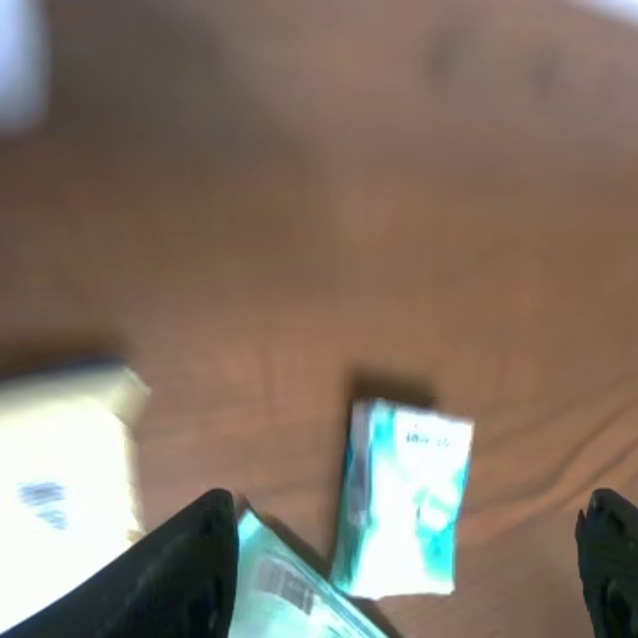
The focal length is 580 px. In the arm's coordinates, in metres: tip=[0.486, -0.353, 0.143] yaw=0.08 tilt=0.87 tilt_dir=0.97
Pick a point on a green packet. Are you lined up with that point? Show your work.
Green packet: at (287, 603)
Where the gripper would land if it went straight down: (156, 466)
Error right in the image ~ 0.042 m
Error up in the image ~ -0.048 m
Image right, in the arm's axes = (cos(yaw), sin(yaw)) = (cos(0.08), sin(0.08)) = (0.997, 0.080)
Image up, in the arm's axes = (-sin(yaw), cos(yaw)) = (-0.080, 0.997)
Move = error right * image right + error up * image up = 0.042 * (0.997, 0.080) + (-0.048) * (-0.080, 0.997) = (0.046, -0.044) m
Target = tip + move = (0.486, -0.353) + (0.046, -0.044) = (0.532, -0.397) m
Distance to move = sqrt(0.046**2 + (-0.044)**2) = 0.064 m
Lined up (within 0.02 m)? 0.064 >= 0.02, so no
